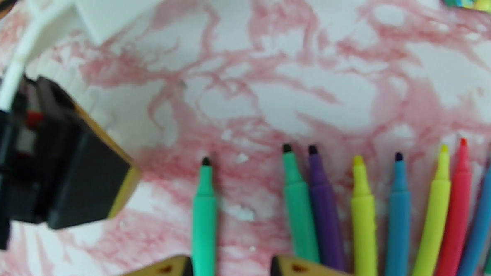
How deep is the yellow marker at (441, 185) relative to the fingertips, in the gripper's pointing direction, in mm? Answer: About 46 millimeters.
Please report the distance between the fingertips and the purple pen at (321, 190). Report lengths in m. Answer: Approximately 0.082 meters.
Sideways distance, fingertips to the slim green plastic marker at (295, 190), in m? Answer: 0.035 meters to the right, more or less.
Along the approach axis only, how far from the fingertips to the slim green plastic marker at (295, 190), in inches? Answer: Still 2.6 inches.
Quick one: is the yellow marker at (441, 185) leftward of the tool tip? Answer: no
